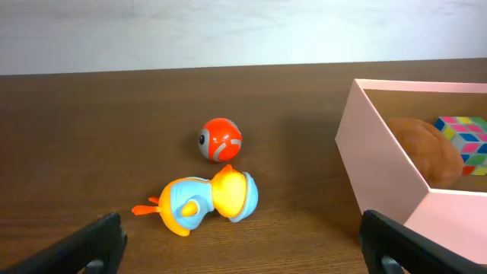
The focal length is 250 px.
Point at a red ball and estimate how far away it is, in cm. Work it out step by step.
Location: (221, 135)
Edges: (198, 140), (241, 140)
Span in pixels = 241 - 198 = 43 px
True span: about 5.5 cm
Distance = focal length * true span / span in pixels = 250 * 5.5 / 43 = 32.0 cm
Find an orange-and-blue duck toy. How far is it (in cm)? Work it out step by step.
Location: (193, 195)
Edges: (188, 177), (200, 221)
Span in pixels = sqrt((200 - 188)^2 + (221 - 177)^2) = 46 px
True span: about 4.5 cm
Distance = focal length * true span / span in pixels = 250 * 4.5 / 46 = 24.5 cm
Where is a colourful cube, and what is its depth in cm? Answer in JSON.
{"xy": [464, 129], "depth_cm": 30.8}
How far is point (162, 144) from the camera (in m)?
0.37
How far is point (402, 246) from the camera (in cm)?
7.1
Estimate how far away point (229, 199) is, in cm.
24.7
